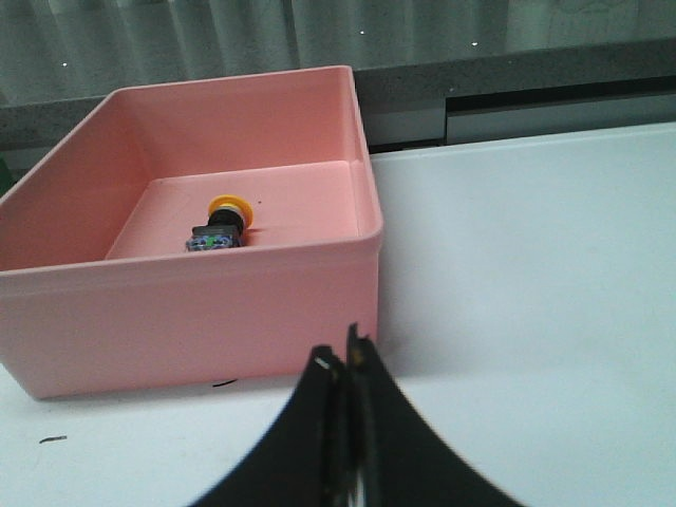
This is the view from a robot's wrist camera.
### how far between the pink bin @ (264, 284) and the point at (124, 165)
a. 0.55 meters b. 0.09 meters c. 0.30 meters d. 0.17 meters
c.

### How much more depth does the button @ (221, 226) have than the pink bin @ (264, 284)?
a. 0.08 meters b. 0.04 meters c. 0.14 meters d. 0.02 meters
c.

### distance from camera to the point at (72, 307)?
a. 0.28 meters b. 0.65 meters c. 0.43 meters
a.

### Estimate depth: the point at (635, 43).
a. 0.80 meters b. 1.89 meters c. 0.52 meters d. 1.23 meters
c.

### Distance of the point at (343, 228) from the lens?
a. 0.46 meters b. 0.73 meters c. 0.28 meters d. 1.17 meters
a.

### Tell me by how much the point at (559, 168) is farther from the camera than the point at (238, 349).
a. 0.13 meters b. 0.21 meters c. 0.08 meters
b.

